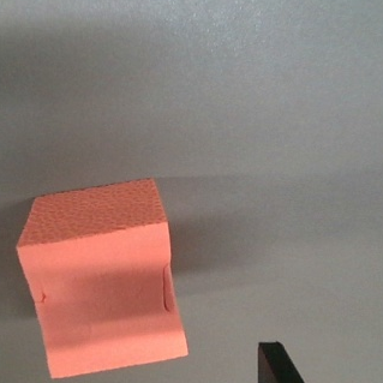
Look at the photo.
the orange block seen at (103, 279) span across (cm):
5.7
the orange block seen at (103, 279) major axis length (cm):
8.1
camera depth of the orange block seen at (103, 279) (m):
0.185
